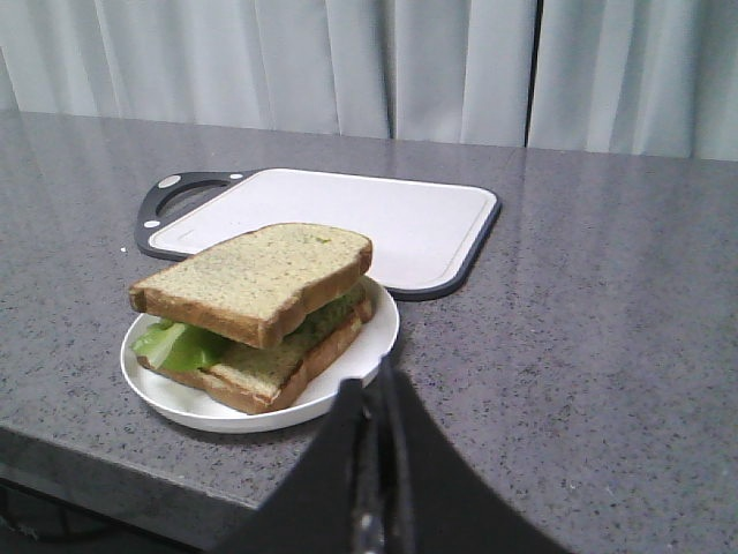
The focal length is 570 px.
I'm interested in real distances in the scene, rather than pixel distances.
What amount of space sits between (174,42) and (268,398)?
31.05 inches

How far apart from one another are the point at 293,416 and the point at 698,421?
0.228m

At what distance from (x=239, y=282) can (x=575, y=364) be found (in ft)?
0.731

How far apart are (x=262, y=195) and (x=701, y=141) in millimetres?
552

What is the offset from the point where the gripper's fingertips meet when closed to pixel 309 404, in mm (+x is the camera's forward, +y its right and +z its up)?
(198, -34, -46)

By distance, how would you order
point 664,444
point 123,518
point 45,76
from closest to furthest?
point 664,444 < point 123,518 < point 45,76

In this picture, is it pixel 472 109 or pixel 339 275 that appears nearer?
pixel 339 275

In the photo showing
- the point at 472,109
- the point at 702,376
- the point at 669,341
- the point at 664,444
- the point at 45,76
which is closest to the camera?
the point at 664,444

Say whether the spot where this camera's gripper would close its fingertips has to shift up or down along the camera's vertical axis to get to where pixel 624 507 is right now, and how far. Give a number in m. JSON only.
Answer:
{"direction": "down", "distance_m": 0.085}

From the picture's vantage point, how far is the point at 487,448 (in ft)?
1.021

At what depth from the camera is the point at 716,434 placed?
0.314 m

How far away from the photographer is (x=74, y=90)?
1046mm

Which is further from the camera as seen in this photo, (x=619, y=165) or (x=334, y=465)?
(x=619, y=165)

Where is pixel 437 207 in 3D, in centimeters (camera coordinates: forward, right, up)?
(59.6, 7.6, 5.9)

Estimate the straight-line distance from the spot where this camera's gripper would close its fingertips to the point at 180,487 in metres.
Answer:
0.226

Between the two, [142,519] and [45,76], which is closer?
[142,519]

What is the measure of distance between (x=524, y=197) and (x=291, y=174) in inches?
11.12

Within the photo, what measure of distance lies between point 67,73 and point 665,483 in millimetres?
1113

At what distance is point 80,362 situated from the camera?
0.395 meters

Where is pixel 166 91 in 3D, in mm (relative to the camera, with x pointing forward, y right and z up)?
(975, -339, 293)

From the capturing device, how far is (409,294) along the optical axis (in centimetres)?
44.4

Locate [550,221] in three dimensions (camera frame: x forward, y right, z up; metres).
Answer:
(0.573, 0.186, 0.043)

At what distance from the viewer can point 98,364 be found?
39.3 cm

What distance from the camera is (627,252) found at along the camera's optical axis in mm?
507

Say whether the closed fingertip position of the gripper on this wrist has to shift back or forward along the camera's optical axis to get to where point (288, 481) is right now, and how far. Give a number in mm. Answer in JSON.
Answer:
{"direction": "back", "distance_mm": 40}

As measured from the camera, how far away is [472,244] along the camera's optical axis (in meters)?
0.516

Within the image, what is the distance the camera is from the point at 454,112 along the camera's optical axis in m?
0.822
